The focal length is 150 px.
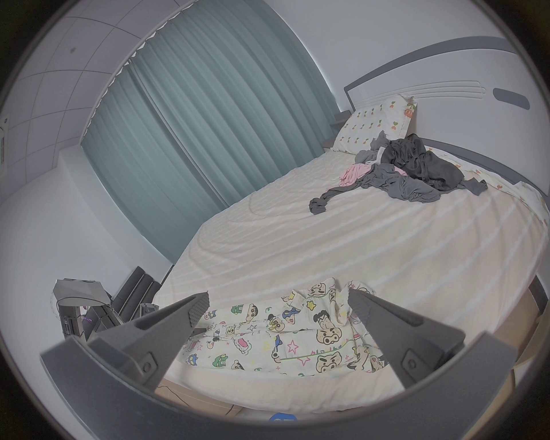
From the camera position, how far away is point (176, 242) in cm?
209.0

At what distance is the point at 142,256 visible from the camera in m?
1.848

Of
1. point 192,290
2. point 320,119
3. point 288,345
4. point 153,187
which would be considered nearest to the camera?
point 288,345

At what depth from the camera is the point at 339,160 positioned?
90.1 centimetres

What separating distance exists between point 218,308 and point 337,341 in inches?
16.07

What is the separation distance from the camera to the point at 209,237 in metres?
1.156

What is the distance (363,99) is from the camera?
2.690 feet

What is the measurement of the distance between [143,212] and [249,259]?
225.2 cm

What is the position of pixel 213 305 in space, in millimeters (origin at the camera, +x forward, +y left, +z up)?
(490, 231, -320)

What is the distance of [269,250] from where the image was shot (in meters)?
0.580

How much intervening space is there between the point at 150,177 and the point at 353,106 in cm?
243.9

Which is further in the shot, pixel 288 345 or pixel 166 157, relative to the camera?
pixel 166 157

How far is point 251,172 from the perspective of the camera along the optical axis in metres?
1.619

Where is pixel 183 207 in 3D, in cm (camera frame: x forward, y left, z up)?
(180.0, 122.4, 17.5)

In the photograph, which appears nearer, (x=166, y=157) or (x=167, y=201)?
(x=166, y=157)

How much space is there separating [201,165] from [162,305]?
56.70 inches

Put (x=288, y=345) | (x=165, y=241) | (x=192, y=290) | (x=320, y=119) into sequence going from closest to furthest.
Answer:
(x=288, y=345) < (x=192, y=290) < (x=320, y=119) < (x=165, y=241)

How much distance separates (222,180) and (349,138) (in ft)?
4.466

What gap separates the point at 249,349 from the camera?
280 mm

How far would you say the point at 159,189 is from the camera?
1653 mm

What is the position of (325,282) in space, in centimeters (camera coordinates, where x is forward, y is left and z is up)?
(33.0, -12.3, -14.8)

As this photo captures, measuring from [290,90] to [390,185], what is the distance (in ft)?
4.785

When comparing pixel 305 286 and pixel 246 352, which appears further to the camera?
pixel 305 286
